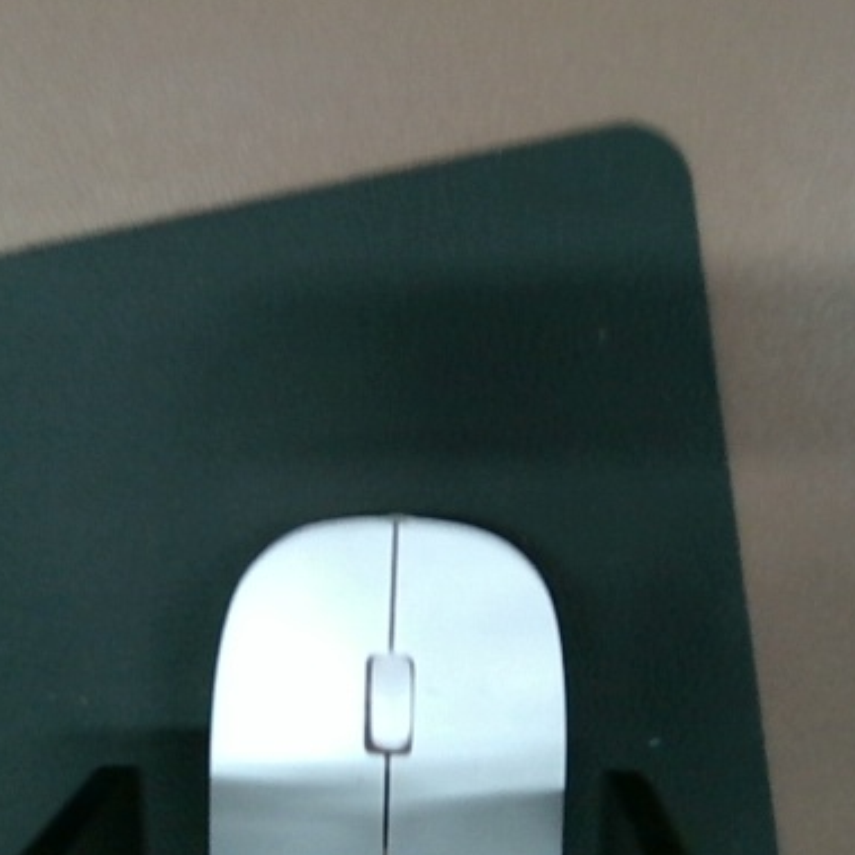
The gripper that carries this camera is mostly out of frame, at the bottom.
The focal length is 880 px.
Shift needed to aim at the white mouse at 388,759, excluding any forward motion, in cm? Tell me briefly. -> 0.5 cm right and 2.4 cm up, then it's aligned.
